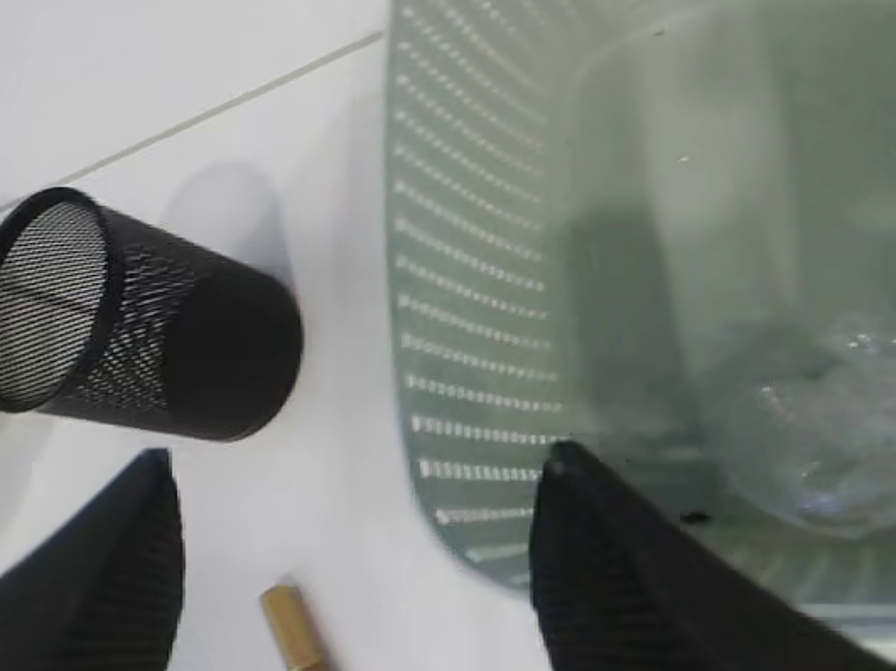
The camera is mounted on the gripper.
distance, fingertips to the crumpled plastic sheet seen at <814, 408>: 169 mm
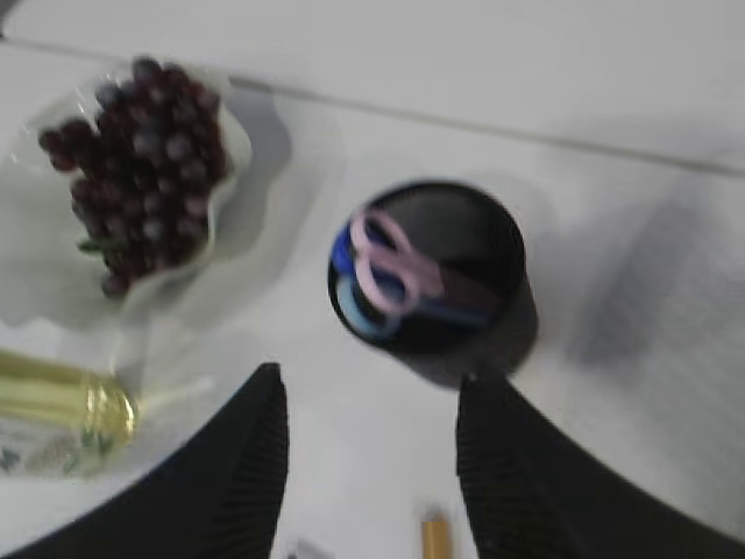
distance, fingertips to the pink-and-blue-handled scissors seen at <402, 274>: 127 mm
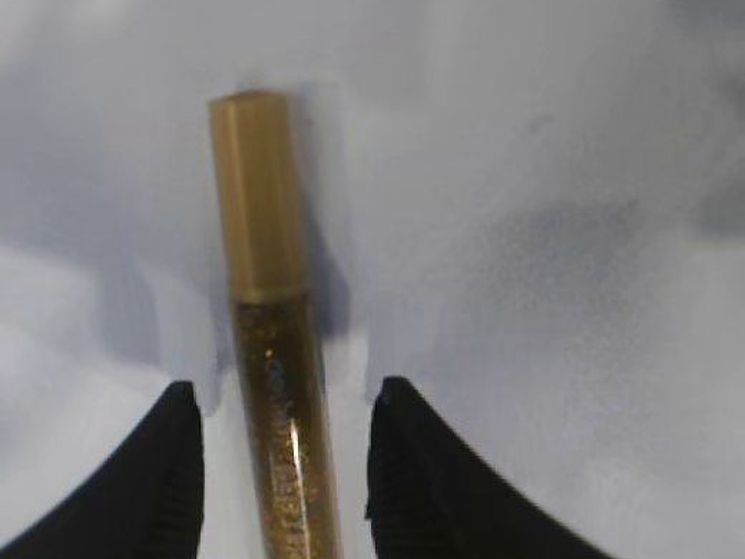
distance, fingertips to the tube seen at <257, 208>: 34 mm
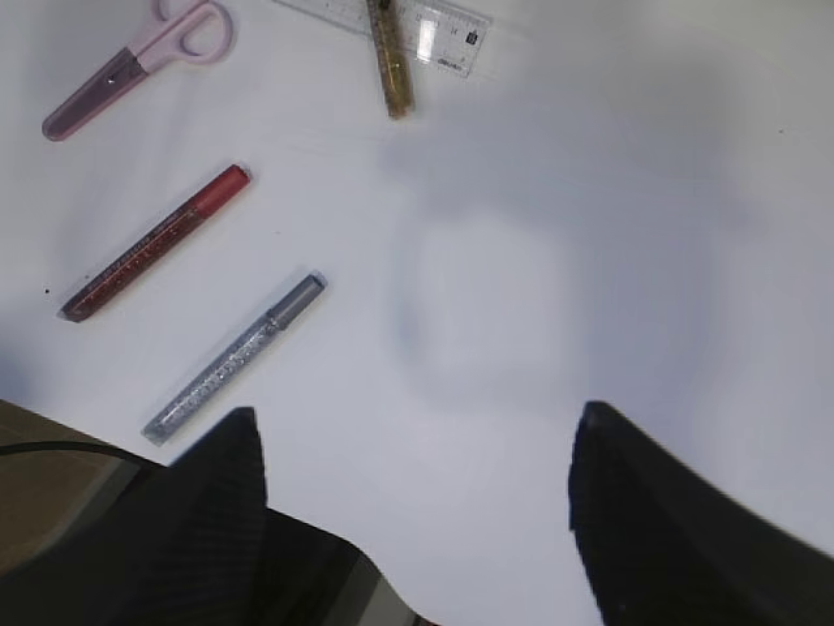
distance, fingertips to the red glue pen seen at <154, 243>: 277 mm
